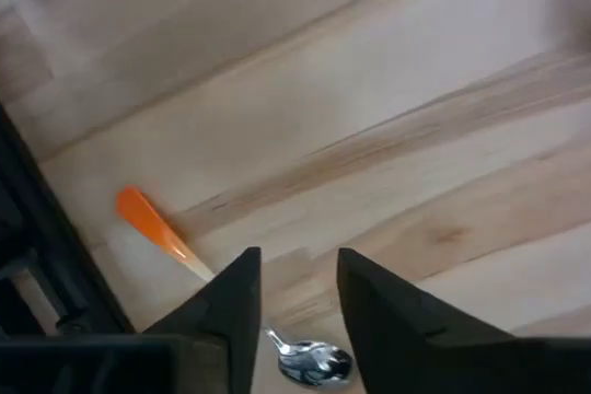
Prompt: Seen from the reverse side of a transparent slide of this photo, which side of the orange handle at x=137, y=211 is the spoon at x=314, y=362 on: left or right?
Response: Left.

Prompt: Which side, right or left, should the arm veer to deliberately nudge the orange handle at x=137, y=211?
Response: Left.

